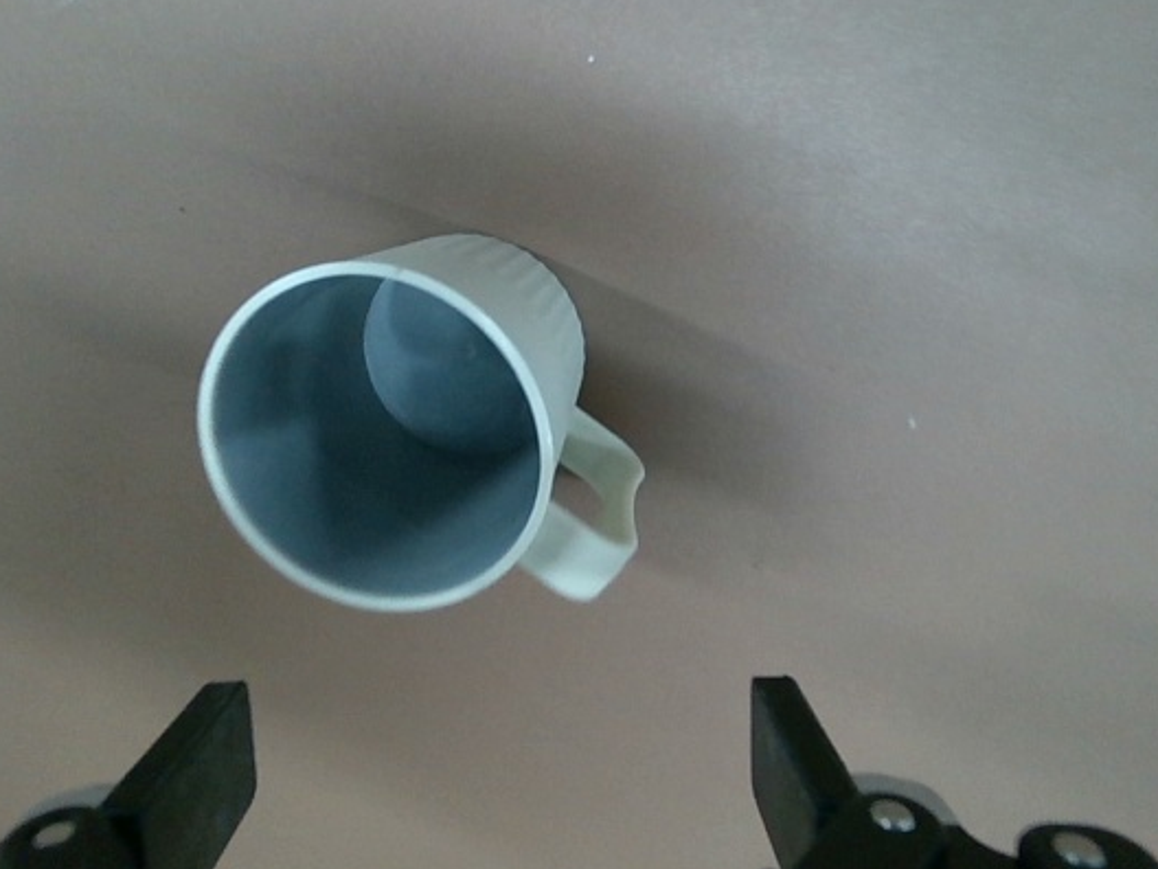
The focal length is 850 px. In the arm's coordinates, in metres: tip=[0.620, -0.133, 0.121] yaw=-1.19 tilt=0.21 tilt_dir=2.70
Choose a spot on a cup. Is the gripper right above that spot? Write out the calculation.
Cup: pixel (391, 420)
Going straight down, the gripper lands at: (551, 553)
Gap right in the image ≈ -0.063 m
Gap up in the image ≈ 0.015 m
Image right, in the arm's axes = (cos(yaw), sin(yaw)) = (cos(-1.19), sin(-1.19)) = (0.372, -0.928)
Image up, in the arm's axes = (-sin(yaw), cos(yaw)) = (0.928, 0.372)
Move = gap right × image right + gap up × image up = -0.063 × (0.372, -0.928) + 0.015 × (0.928, 0.372) = (-0.010, 0.064) m
Goal = tip + move = (0.620, -0.133) + (-0.010, 0.064) = (0.610, -0.069) m
Distance to move = √((-0.010)² + 0.064²) = 0.065 m
Lined up (within 0.02 m)? 0.065 ≥ 0.02, so no
